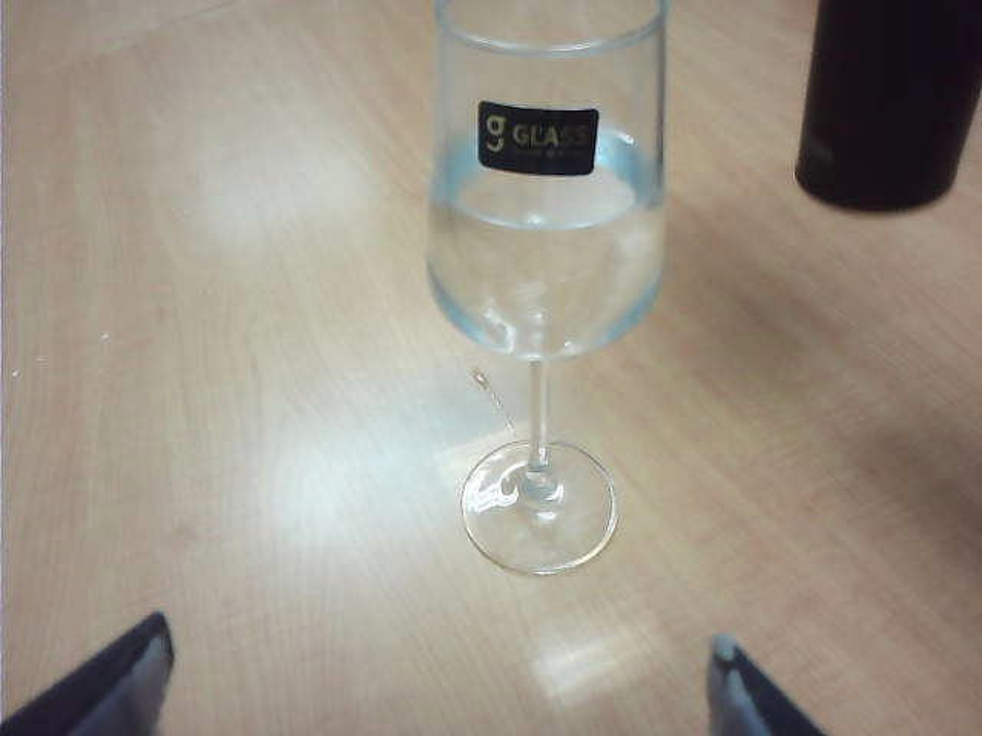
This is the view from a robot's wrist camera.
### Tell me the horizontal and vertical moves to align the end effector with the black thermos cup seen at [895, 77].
Translate 6.1 in to the right and 1.9 in up.

